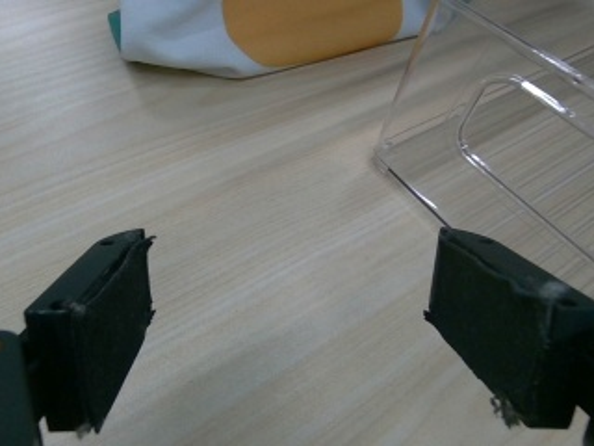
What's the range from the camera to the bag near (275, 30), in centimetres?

21.8 cm.

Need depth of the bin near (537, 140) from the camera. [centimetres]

23.0 cm.

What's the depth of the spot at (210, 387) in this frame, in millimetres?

129 mm.

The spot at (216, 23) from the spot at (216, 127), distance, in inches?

2.2 in.

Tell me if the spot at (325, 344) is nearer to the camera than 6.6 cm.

No.

